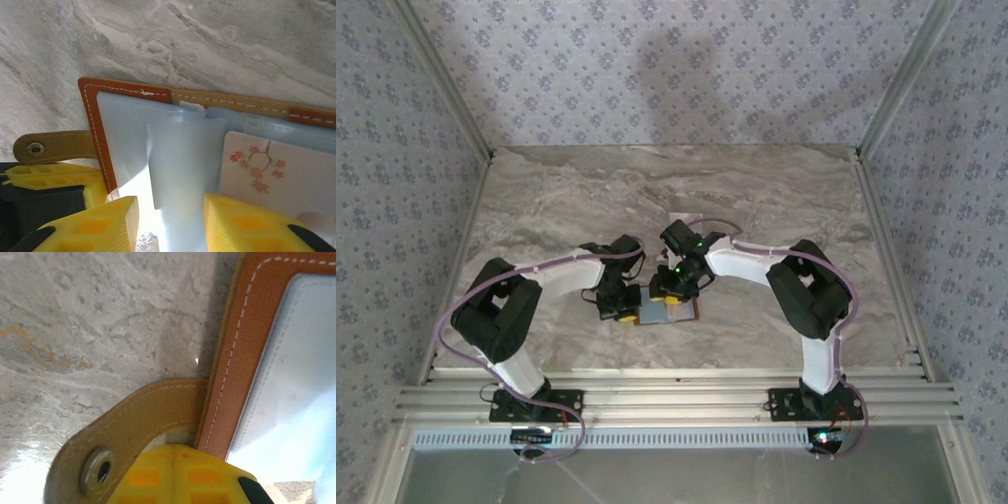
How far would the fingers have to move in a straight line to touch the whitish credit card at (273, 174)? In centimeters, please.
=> 4.6 cm
